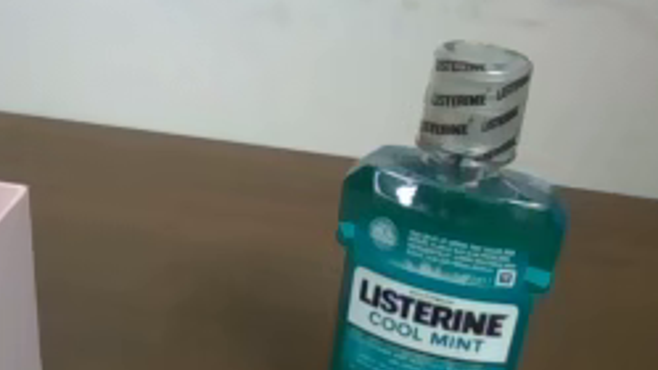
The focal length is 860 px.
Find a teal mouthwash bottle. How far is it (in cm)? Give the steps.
Location: (450, 218)
Endpoints: (342, 243), (540, 292)
Apparent span = √((540 - 342)² + (292 - 243)²) = 204 px
True span ≈ 6.9 cm
Distance = focal length × true span / apparent span = 860 × 6.9 / 204 = 29.1 cm
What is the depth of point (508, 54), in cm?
26.7
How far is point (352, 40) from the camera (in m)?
0.594
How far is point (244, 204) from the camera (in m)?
0.550
